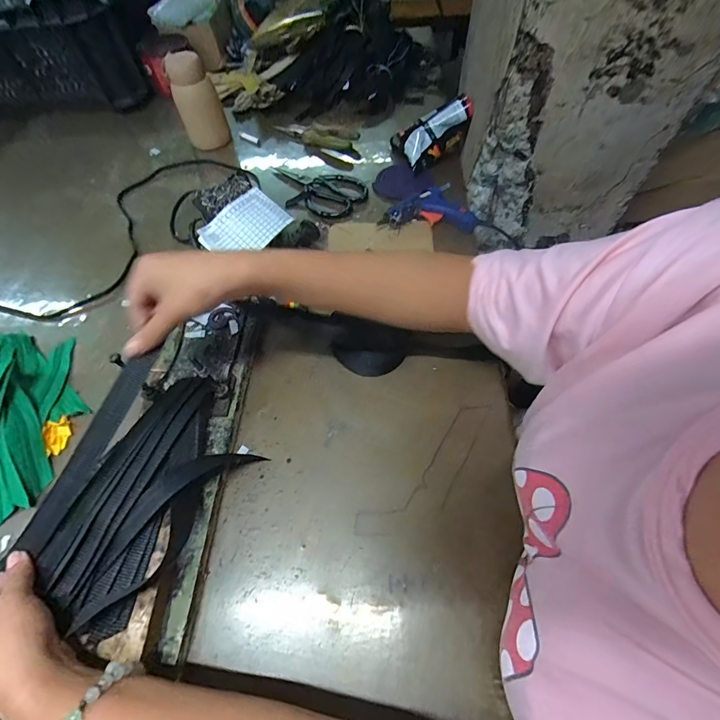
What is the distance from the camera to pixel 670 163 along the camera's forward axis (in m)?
0.602

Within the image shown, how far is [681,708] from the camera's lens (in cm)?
15.6

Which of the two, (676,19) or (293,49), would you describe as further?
(293,49)

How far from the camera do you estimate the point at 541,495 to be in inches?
10.57

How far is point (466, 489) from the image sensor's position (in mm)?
393

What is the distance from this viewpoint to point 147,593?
31.3 cm

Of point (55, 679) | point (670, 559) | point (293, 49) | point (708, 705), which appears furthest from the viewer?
point (293, 49)

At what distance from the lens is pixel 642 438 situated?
215 millimetres

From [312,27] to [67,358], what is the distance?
75.9 cm

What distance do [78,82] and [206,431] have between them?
85.7 cm

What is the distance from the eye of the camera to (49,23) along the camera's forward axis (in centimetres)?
71.1

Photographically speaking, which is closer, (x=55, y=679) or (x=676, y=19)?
(x=55, y=679)

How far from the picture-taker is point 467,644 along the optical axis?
1.049 ft

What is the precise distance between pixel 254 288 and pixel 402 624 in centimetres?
31.2

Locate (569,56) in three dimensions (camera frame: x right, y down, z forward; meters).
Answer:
(0.213, -0.309, 0.391)

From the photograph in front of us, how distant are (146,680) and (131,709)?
2.0 cm

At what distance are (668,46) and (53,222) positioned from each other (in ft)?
2.885

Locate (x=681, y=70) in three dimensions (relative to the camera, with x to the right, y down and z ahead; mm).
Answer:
(332, -299, 397)

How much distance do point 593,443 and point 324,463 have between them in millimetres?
252

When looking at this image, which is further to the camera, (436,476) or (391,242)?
(391,242)

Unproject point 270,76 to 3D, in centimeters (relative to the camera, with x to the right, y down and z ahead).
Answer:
(-19.4, -61.3, 83.3)

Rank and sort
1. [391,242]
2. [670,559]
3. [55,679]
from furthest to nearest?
1. [391,242]
2. [55,679]
3. [670,559]

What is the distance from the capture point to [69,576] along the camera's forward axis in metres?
0.313
